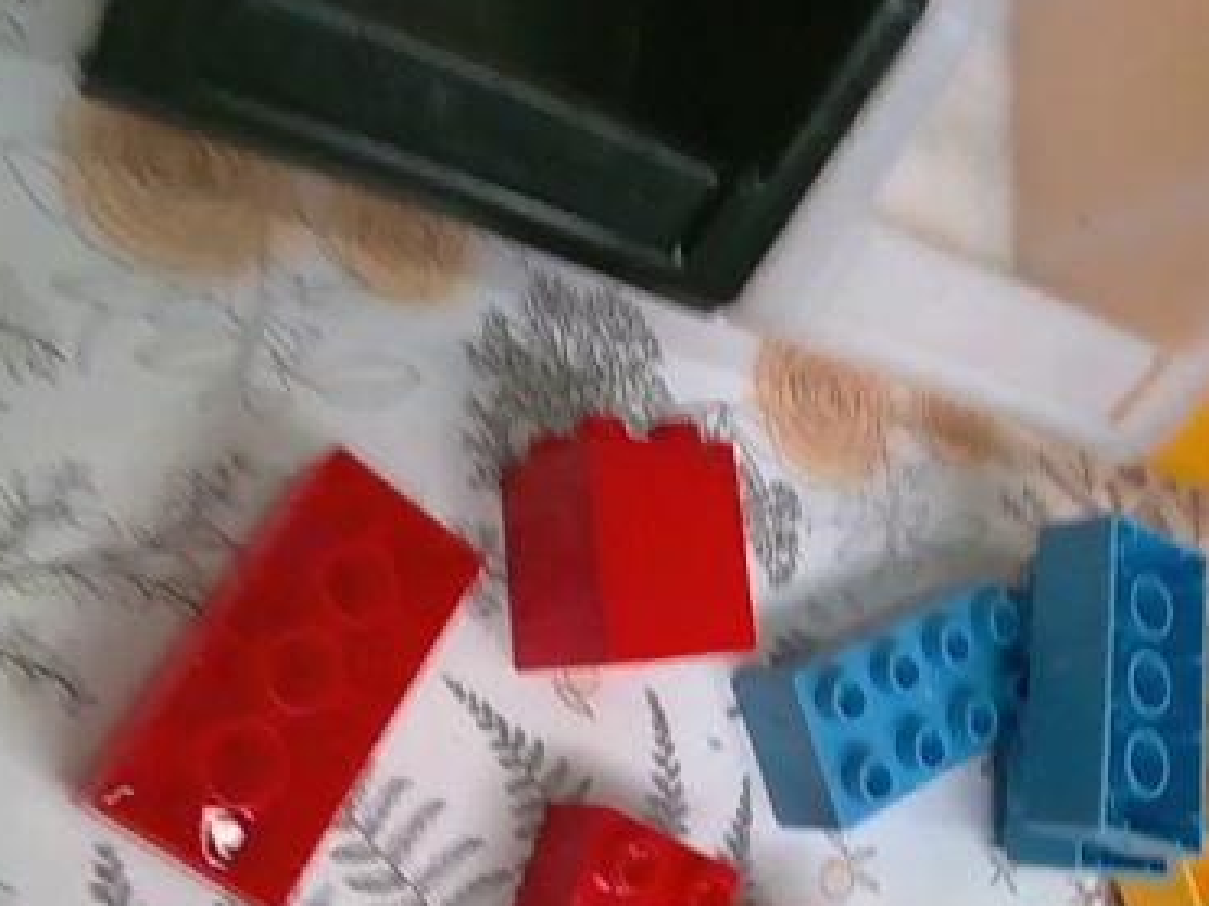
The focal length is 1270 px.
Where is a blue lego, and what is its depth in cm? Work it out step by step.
Position in the image: (858, 721)
Edge pixels: (870, 634), (925, 780)
Size in pixels = sqrt((925 - 870)^2 + (780 - 634)^2) = 156 px
Real size ≈ 3.0 cm
Depth = focal length * real size / size in pixels = 1270 * 3.0 / 156 = 24.4 cm
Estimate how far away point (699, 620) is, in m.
0.22
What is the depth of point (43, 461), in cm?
19.8
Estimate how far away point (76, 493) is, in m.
0.20
